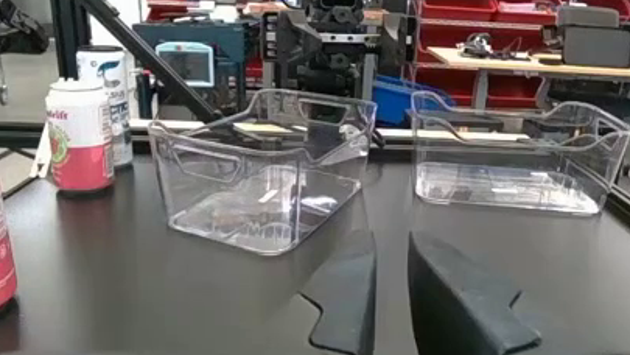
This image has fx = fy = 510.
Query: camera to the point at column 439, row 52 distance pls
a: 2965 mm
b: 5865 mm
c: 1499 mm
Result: a
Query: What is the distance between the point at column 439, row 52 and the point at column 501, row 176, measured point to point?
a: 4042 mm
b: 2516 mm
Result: b
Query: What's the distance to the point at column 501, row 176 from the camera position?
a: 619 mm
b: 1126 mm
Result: a
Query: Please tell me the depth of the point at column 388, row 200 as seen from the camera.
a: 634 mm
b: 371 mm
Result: a
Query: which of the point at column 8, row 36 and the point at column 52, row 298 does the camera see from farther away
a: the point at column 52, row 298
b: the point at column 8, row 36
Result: b
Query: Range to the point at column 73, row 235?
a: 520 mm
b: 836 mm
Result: a
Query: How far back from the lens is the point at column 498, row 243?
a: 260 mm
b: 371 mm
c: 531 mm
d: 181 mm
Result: c
